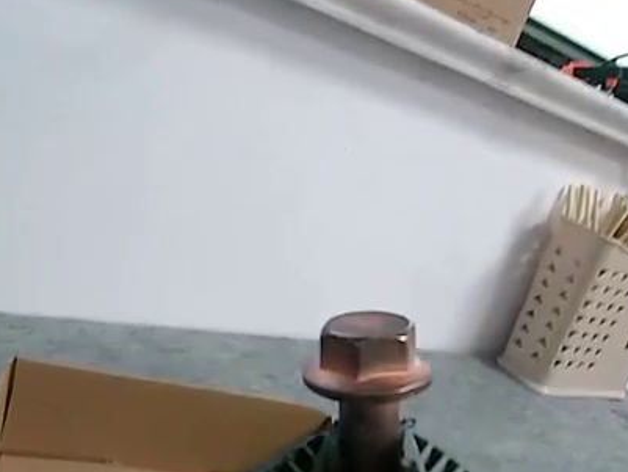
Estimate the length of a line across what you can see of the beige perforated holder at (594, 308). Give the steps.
Real size ≈ 14.9 cm
Edge pixels: (563, 394), (621, 245)
Size in pixels = √((621 − 563)² + (394 − 245)²) = 160 px
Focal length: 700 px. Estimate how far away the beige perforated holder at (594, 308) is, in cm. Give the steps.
Depth = focal length × real size ÷ size in pixels = 700 × 14.9 ÷ 160 = 65.2 cm
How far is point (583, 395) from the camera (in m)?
0.691
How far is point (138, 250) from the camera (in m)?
0.464
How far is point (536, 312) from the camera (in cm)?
65.8
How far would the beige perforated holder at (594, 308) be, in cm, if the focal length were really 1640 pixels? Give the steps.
Depth = focal length × real size ÷ size in pixels = 1640 × 14.9 ÷ 160 = 152.7 cm
